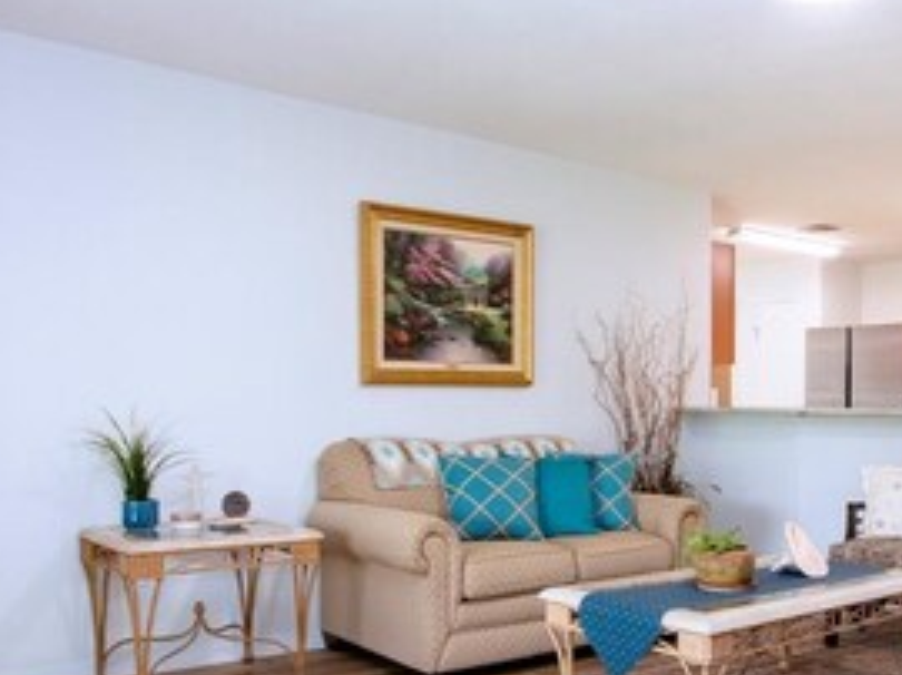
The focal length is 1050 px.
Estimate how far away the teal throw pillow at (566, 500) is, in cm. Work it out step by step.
Edges: (566, 453), (566, 536)
True span ≈ 37.2 cm
Apparent span = 536 − 453 = 83 px
Distance from the camera = focal length × true span / apparent span = 1050 × 37.2 / 83 = 470.6 cm
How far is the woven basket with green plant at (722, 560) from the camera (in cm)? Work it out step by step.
Edges: (690, 560), (756, 560)
True span ≈ 21.8 cm
Apparent span = 756 − 690 = 66 px
Distance from the camera = focal length × true span / apparent span = 1050 × 21.8 / 66 = 346.8 cm
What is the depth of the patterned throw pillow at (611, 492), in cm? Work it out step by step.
Edges: (613, 453), (614, 531)
True span ≈ 36.2 cm
Apparent span = √((614 − 613)² + (531 − 453)²) = 78 px
Distance from the camera = focal length × true span / apparent span = 1050 × 36.2 / 78 = 487.3 cm
